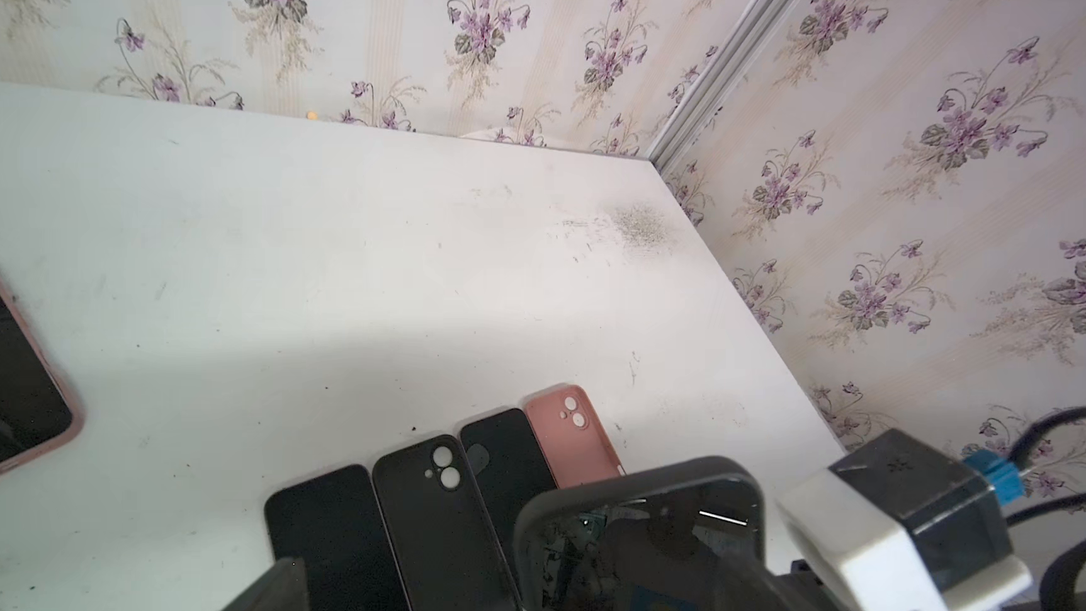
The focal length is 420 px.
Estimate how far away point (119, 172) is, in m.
0.38
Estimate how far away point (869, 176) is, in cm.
60.6
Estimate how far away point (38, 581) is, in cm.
23.8
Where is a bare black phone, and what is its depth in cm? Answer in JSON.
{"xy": [345, 588], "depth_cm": 28.8}
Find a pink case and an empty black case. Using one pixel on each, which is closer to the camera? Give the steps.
Pink case: pixel (573, 437), depth ≈ 42.4 cm
Empty black case: pixel (442, 555), depth ≈ 32.2 cm
Compare the depths: 32.2 < 42.4
Closer to the camera: empty black case
